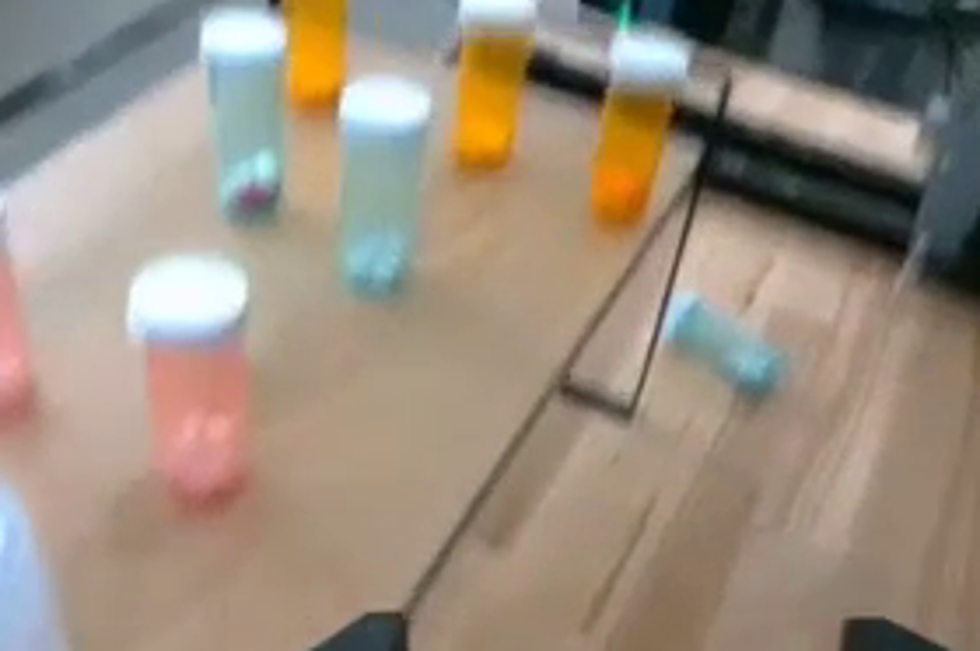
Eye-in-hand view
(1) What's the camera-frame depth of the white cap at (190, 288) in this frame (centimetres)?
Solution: Roughly 25.8 cm from the viewpoint.
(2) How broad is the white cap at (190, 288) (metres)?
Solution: Looks like 0.026 m.
